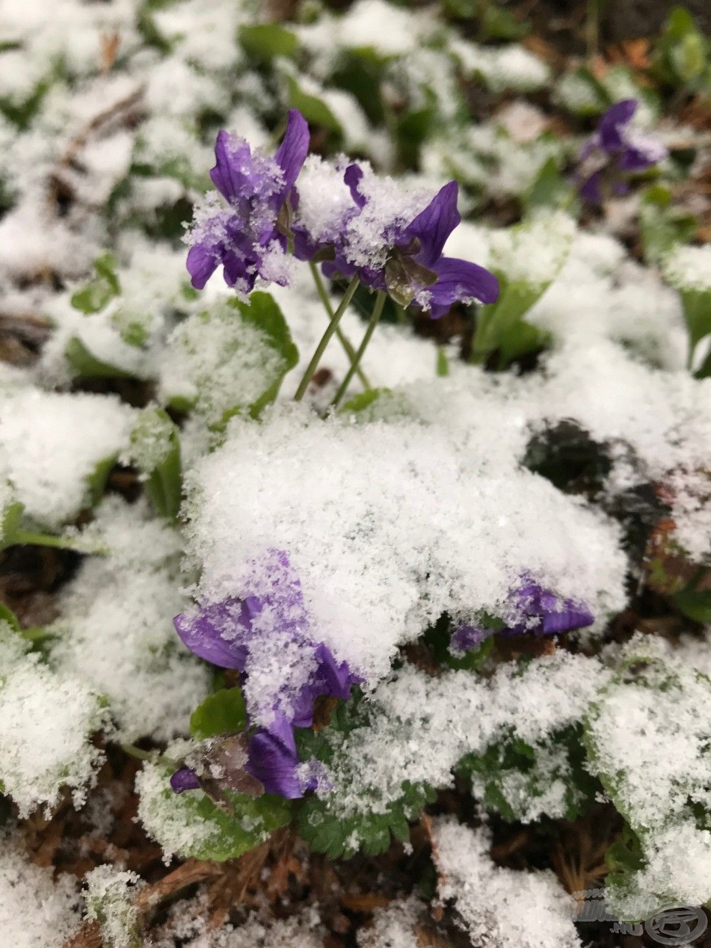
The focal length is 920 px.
From the camera's point of view, is the flower cluster at (329, 232) more than 50 mm away? Reply YES or NO. -> YES.
What distance separates the green flower stem at (325, 340) from the camera? (Unit: millimetres) Digits only. -> 109
From the camera, how far is the spot at pixel (359, 249)? (Unit: millimetres) Digits only. -> 104
Now determine: the spot at pixel (226, 323) or the spot at pixel (13, 763), which is farther from the camera? -> spot at pixel (226, 323)
Looking at this photo, what's the depth of the spot at pixel (95, 631)? (Unit: millimetres) Digits only. -> 118
Please estimate how far the flower cluster at (329, 232) lies from the green flower stem at (325, 340). (Unit: millimetres) Digits only. -> 12
Compute the norm of the vector from the spot at pixel (359, 249) to the spot at pixel (95, 631). (Unit: millimetres) Digits only. -> 59
